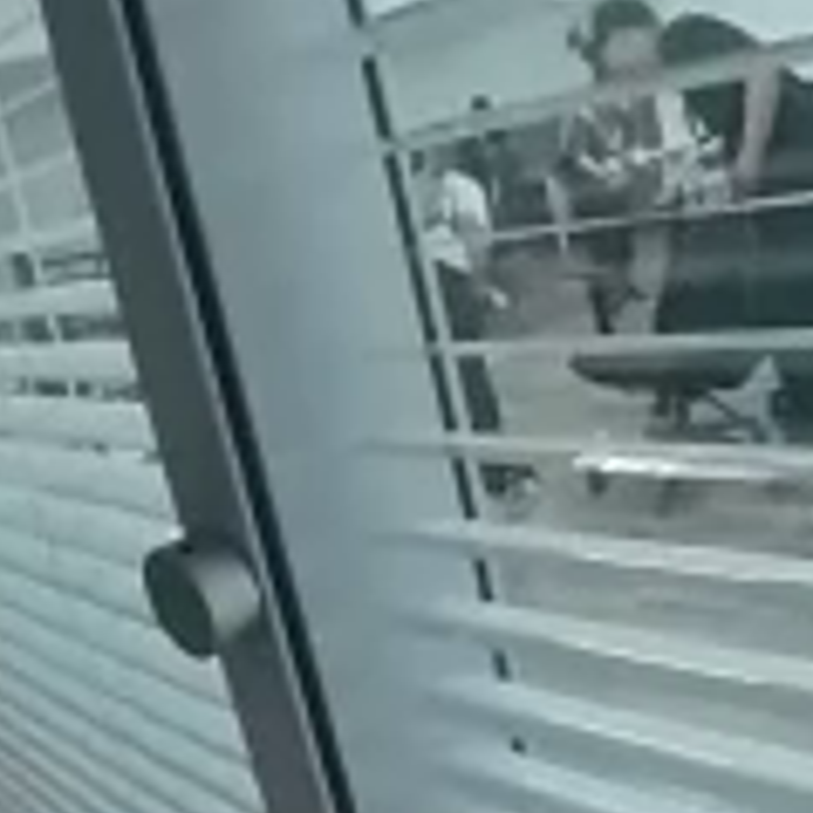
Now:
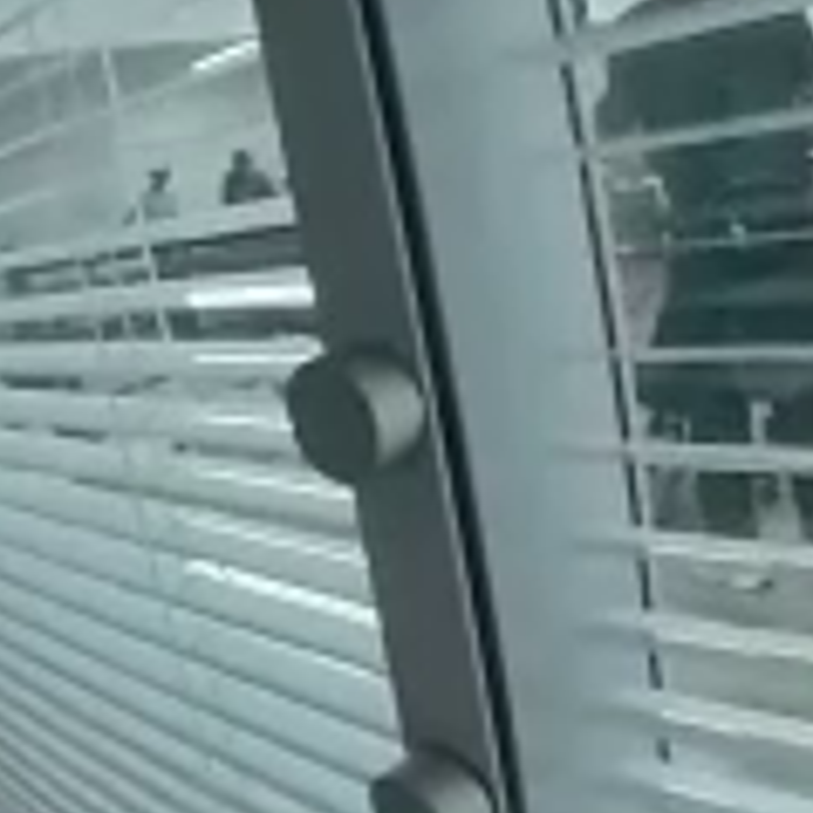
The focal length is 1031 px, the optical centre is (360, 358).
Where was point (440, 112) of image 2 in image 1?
[335, 673]
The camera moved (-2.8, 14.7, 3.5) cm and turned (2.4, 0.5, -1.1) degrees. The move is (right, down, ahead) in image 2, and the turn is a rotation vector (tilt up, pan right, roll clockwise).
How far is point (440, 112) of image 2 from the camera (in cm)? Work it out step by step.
In image 1: (335, 673)
Lens distortion: small
Without the rotation = (335, 673) rotated by (-2.4, -0.5, 1.1) degrees = (319, 720)
Disparity in y = 720 - 112 = 608 px
Pixels from centre = 720 - 358 = 362 px
Depth = (focal length × move down - pixels from centre × move ahead) / disparity = (1031 × 14.7 - 362 × 3.5) / 608 = (15155.7 - 1267) / 608 = 13888.7 / 608 = 22.8 cm
